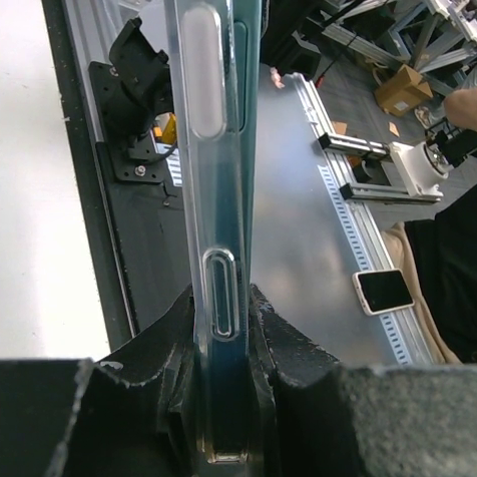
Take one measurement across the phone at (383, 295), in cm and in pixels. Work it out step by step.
Actual size ≈ 7.6 cm
Edge pixels: (378, 270), (387, 310)
Apparent size = √((387 - 378)² + (310 - 270)²) = 41 px
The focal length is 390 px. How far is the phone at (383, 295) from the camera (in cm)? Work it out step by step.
Distance from the camera = focal length × actual size / apparent size = 390 × 7.6 / 41 = 72.3 cm
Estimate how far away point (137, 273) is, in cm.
45.9
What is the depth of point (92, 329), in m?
0.404
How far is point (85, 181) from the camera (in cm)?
47.0
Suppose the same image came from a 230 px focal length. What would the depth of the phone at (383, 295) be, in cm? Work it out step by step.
Distance from the camera = focal length × actual size / apparent size = 230 × 7.6 / 41 = 42.6 cm
